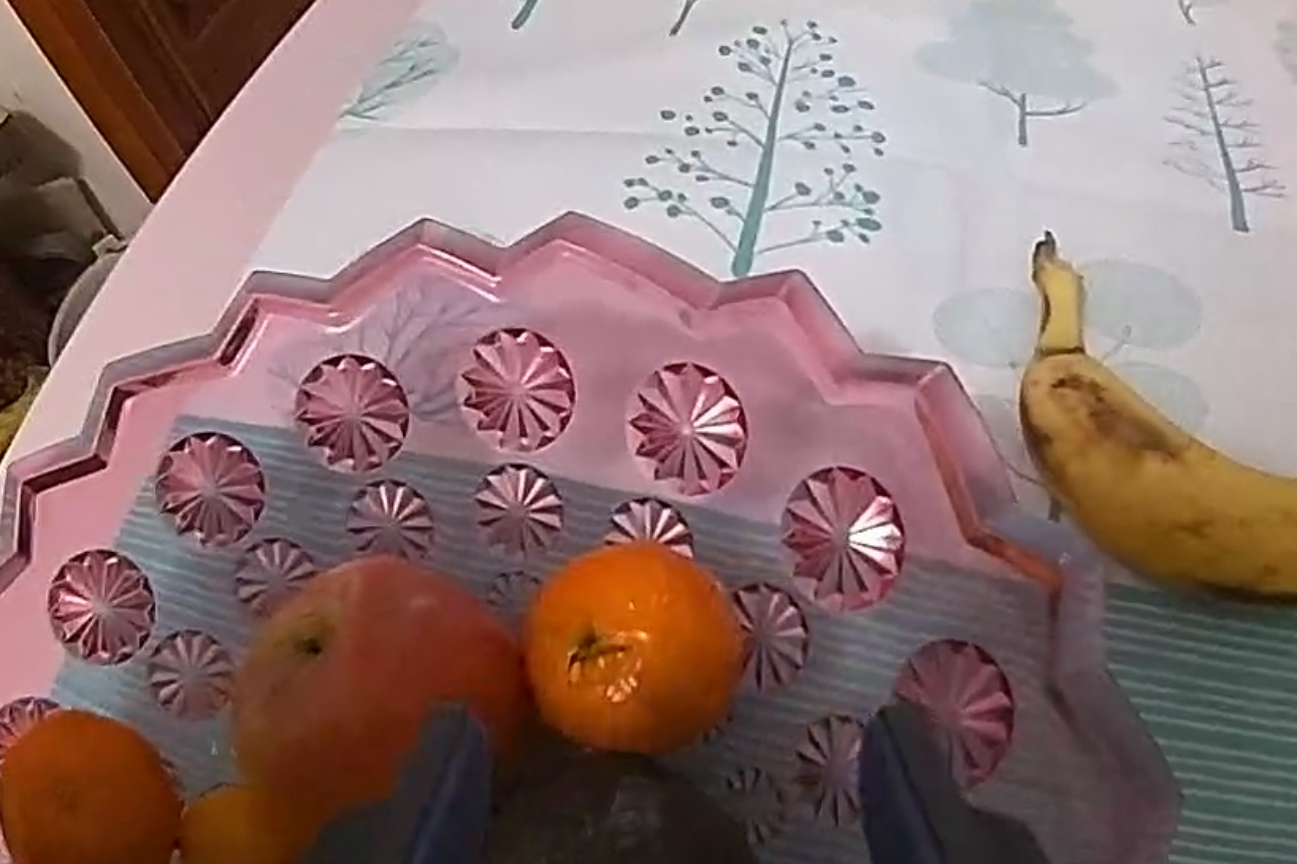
[request] If a robot wrongly reported which side of the banana the small orange fruit at pixel [636, 647] is on, what did it report, right or left?
[reply] right
[request] If the picture were mirrored top-to-bottom, would the small orange fruit at pixel [636, 647] then sit nearer the bottom edge than the banana?
[reply] no
[request] Would the banana have to move leftward in the picture to reach its centre?
[reply] yes
